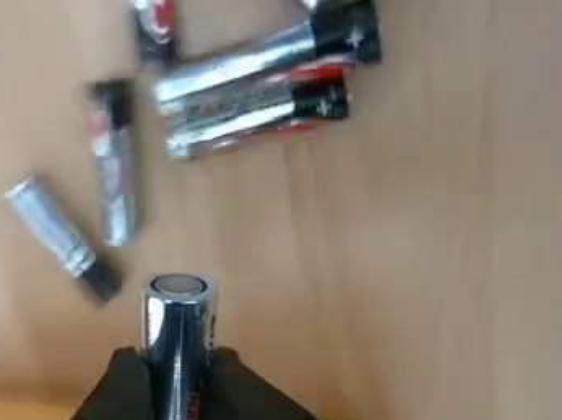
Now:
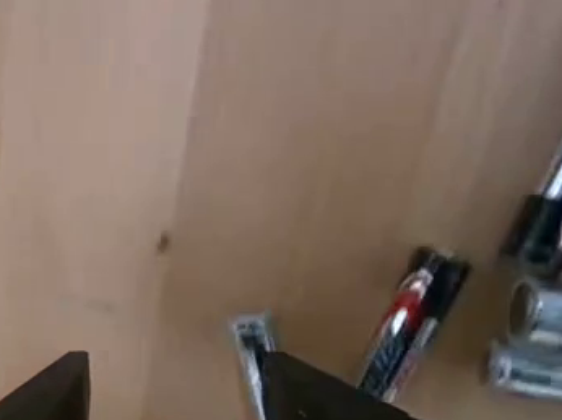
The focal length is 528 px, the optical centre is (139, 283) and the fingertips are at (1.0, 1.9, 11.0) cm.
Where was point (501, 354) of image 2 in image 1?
[169, 134]
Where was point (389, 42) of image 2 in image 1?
out of view
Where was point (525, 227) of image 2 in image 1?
[141, 37]
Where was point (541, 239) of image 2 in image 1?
[148, 42]
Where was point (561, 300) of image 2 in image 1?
[171, 80]
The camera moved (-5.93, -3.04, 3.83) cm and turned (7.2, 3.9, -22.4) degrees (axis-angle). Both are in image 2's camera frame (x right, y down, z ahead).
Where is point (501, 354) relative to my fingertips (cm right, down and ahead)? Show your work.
Same point in image 1: (169, 134)
Lens distortion: small
Without the rotation = (169, 134) rotated by (-7.2, -3.9, 22.4) degrees = (174, 217)
Disparity in x = 174 - 501 = -327 px
Pixels from centre = 174 - 139 = 35 px
Depth = (focal length · move right - pixels from centre · move ahead) / disparity = (528 · (-5.93) - 35 · 3.83) / (-327) = (-3131.04 - 134.05) / (-327) = -3265.09 / (-327) = 10.0 cm
Right of the camera = (x - centre x) · depth / focal length = (501 - 139) · 10.0 / 528 = 6.9 cm
Down from the camera = (y - centre y) · depth / focal length = (354 - 283) · 10.0 / 528 = 1.3 cm
Offset = (right, down, depth) - fingertips = (6.9, 1.3, 10.0) - (1.0, 1.9, 11.0) = (5.9, -0.6, -1.0) cm
Is that point where the fingertips would close? no
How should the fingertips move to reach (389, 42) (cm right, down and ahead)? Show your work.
Same point in image 1: out of view, so can't triangulate
Estimated depth ≈ 9.9 cm
Right of the camera = (x - centre x) · depth / focal length = (389 - 139) · 9.9 / 528 = 4.7 cm
Down from the camera = (y - centre y) · depth / focal length = (42 - 283) · 9.9 / 528 = -4.5 cm
Offset = (right, down, depth) - fingertips = (4.7, -4.5, 9.9) - (1.0, 1.9, 11.0) = (3.7, -6.4, -1.1) cm
Is that point where the fingertips would close? no
